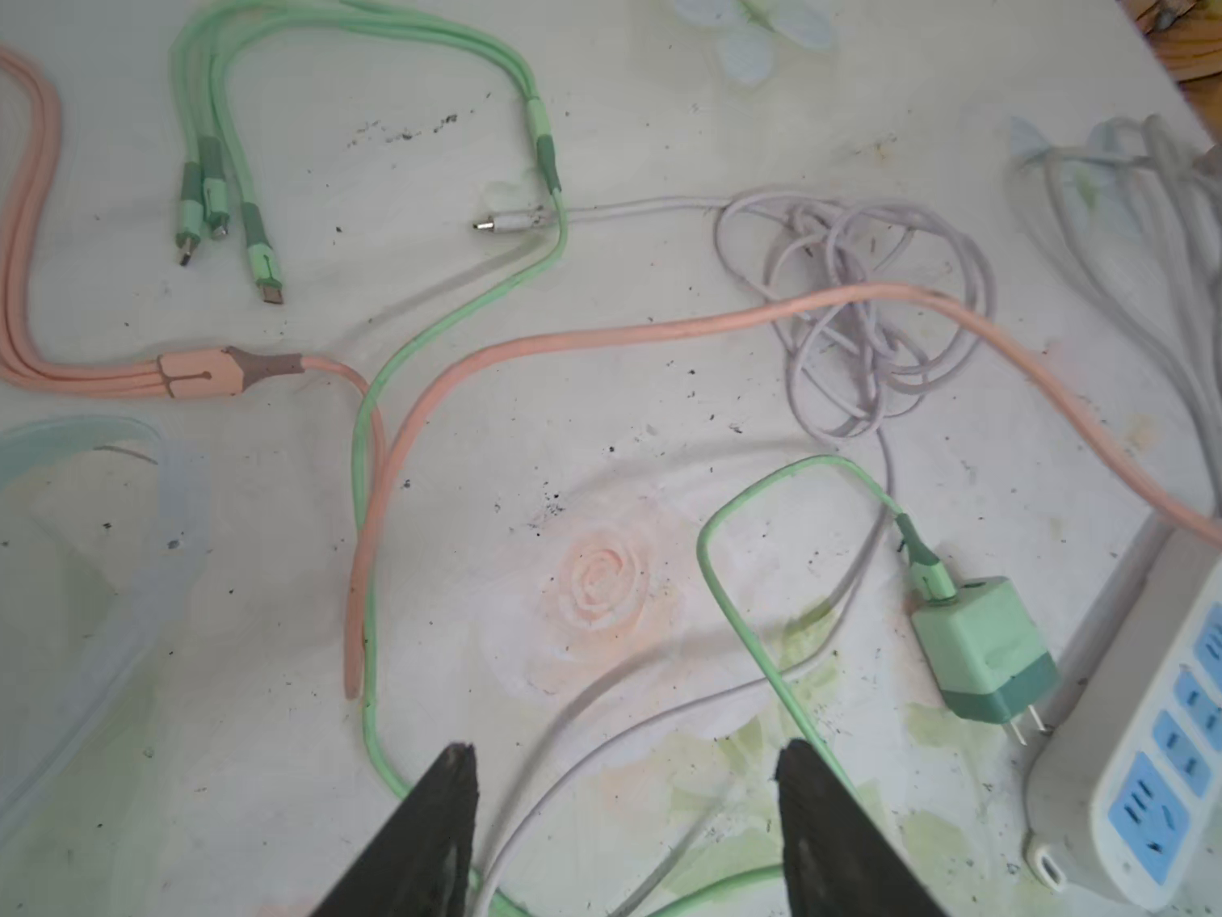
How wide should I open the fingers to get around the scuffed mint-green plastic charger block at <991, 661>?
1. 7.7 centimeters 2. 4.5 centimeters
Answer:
2
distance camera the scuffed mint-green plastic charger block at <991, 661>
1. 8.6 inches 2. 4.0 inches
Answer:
1
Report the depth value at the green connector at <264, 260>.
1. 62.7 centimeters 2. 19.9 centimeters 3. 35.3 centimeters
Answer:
2
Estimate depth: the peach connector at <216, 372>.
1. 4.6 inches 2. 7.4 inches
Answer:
2
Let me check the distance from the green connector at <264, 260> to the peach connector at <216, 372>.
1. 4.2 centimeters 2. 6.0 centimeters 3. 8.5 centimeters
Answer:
1
